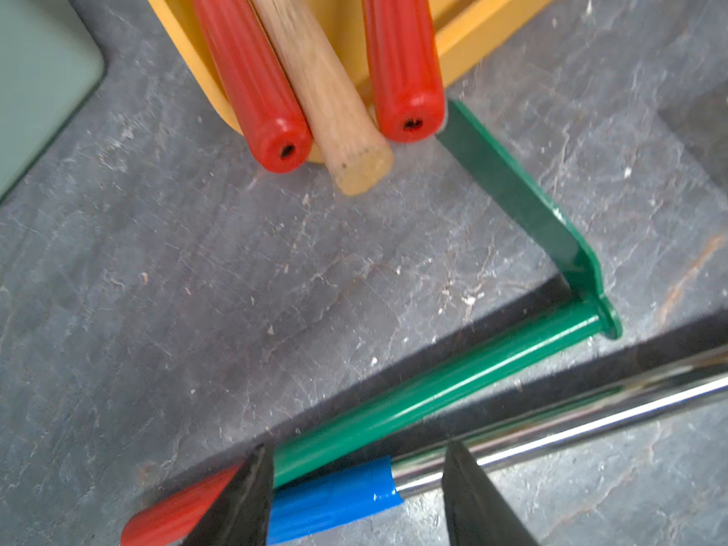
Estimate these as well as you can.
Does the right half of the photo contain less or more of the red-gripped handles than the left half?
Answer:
less
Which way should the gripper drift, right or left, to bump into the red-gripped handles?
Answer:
left
